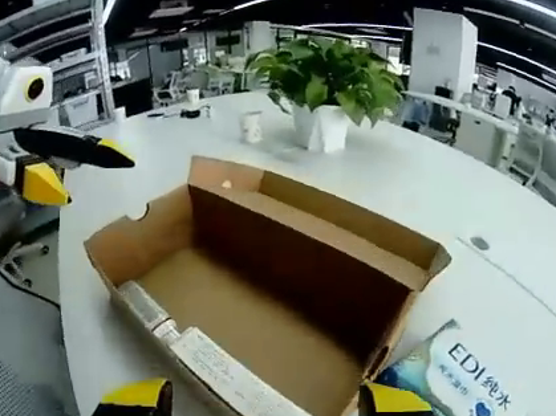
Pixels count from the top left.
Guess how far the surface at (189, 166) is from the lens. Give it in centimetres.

63.4 centimetres

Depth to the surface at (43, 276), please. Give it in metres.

1.342 metres

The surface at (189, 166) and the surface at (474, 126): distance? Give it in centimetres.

302.4 centimetres

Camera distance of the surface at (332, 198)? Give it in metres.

0.401 metres

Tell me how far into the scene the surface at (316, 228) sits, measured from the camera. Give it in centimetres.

37.0 centimetres

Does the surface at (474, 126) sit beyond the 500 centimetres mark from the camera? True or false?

False

